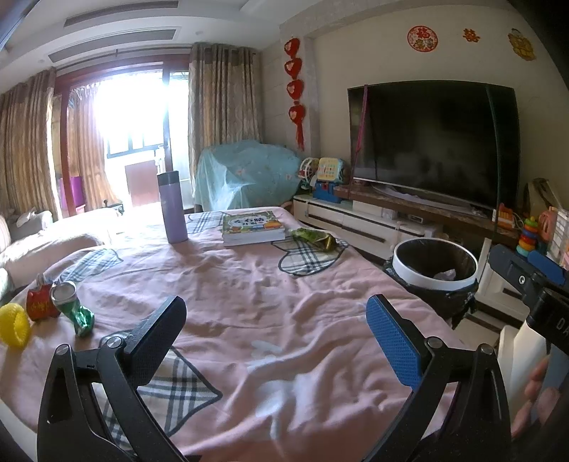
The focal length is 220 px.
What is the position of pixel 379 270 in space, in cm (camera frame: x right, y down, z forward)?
(19.8, 6.9, 37.2)

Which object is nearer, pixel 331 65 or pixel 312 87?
pixel 331 65

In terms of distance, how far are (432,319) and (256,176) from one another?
5.869 ft

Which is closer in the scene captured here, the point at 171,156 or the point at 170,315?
the point at 170,315

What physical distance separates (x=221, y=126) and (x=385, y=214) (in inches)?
83.06

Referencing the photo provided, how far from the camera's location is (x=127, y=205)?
315.8cm

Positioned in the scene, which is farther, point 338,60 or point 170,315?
point 338,60

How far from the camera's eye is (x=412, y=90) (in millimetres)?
937

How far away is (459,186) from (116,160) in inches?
171.04

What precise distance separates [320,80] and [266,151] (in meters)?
0.911

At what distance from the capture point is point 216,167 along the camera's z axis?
2041 mm

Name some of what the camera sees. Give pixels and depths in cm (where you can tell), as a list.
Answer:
- crushed can (73,307)
- red packet (41,302)
- book (252,227): 57.3 cm
- yellow ring (13,328)
- pink cloth (249,320): 29.2 cm
- bottle (173,208): 54.8 cm

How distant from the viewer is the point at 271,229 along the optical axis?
555 millimetres

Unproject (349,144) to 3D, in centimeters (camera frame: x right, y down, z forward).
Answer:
(65.3, -76.4, 168.9)

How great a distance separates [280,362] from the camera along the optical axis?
21.6 centimetres

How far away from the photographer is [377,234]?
1265 millimetres

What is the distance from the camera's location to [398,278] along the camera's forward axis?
366mm

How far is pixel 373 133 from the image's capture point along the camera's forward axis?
1.315 meters
